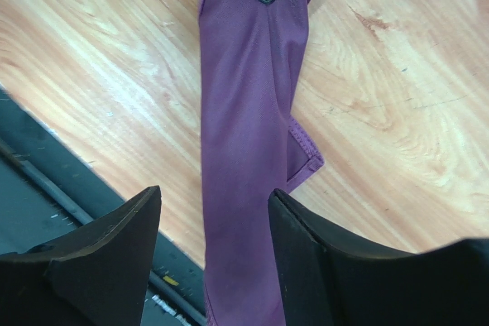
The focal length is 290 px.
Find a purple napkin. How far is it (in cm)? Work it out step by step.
Location: (261, 155)
Edge pixels: (201, 163), (323, 161)
Apparent size = √((323 − 201)² + (163 − 161)²) = 122 px
Physical size ≈ 8.5 cm
Depth = focal length × physical size / apparent size = 290 × 8.5 / 122 = 20.2 cm
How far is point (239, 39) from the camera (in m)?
0.180
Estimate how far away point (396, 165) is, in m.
0.204
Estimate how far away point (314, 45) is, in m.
0.192
